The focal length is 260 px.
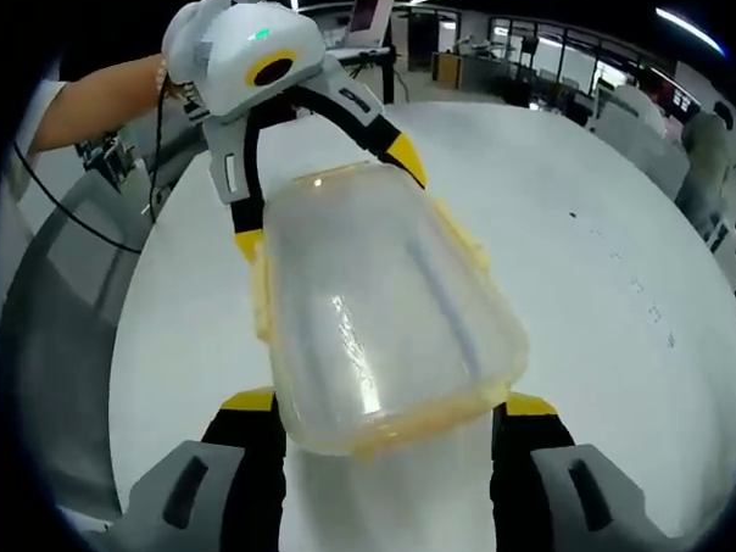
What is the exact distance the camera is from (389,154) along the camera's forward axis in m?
0.176

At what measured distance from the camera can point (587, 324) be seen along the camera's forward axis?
0.535ft

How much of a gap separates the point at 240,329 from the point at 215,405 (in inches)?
2.62

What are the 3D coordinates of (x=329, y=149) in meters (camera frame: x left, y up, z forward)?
(0.064, 0.205, 0.380)

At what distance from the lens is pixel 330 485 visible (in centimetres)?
11.8

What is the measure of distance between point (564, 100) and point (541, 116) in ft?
14.767

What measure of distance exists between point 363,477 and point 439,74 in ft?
18.005

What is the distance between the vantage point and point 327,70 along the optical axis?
0.436 ft

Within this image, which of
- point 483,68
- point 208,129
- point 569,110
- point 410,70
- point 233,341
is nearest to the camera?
point 208,129

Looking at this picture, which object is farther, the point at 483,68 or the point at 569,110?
the point at 483,68

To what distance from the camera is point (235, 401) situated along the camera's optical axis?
3.40 inches

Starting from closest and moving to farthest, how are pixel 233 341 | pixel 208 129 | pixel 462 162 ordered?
1. pixel 208 129
2. pixel 233 341
3. pixel 462 162

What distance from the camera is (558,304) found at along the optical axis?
18.0cm

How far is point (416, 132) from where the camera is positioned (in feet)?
1.343

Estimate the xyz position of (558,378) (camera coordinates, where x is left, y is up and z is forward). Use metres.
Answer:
(-0.140, -0.076, 0.142)

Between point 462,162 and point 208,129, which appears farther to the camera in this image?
point 462,162

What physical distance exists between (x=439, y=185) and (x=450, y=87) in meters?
5.133

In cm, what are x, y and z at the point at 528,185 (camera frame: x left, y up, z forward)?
(-22.0, 12.7, 29.3)

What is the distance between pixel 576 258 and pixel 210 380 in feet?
1.194

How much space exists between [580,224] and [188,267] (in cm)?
47.6

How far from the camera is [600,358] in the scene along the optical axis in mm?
142

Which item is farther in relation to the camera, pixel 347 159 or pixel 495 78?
pixel 495 78

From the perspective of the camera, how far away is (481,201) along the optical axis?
26.9cm
